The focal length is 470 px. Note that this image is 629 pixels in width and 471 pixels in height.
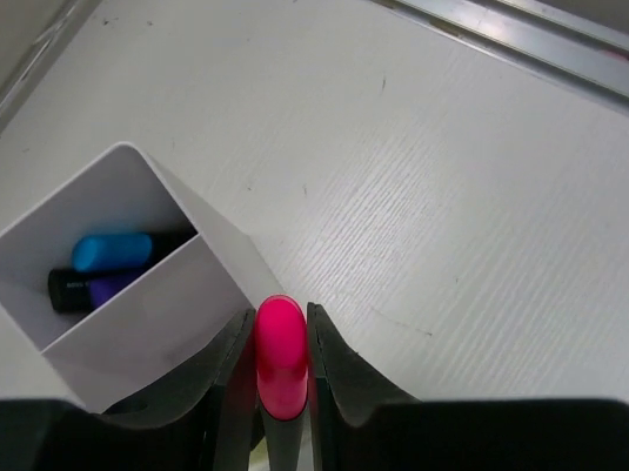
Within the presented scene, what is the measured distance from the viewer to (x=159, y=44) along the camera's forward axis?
385 mm

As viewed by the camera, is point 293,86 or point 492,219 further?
point 293,86

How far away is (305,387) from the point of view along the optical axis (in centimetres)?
13.9

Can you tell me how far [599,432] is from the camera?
0.03m

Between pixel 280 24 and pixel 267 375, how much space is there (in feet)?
1.01

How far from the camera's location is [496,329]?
27.4cm

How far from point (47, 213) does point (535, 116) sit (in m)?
0.29

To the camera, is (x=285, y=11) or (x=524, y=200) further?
(x=285, y=11)

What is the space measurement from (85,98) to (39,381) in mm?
231

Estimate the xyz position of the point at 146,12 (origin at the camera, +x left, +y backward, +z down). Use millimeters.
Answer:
(143, -397, -190)

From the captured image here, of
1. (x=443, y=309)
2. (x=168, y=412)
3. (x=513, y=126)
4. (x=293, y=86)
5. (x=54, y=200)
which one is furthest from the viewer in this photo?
(x=293, y=86)

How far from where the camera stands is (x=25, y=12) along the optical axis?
419 millimetres

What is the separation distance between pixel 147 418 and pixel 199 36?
0.37 metres

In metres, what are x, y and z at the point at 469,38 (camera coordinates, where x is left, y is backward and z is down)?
(-0.107, -0.330, -0.137)

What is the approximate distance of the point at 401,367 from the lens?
0.915ft

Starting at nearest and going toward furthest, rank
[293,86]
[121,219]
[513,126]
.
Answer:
[121,219] < [513,126] < [293,86]

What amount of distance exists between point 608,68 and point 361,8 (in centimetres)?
17.1

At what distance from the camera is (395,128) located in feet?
1.05

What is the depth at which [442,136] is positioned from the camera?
31.2 cm

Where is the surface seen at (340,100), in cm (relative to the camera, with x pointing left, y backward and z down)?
(-1.8, -33.5, -9.5)

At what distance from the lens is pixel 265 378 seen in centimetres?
13.4

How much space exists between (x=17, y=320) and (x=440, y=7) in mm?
334

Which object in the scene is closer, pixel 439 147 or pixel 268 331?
pixel 268 331
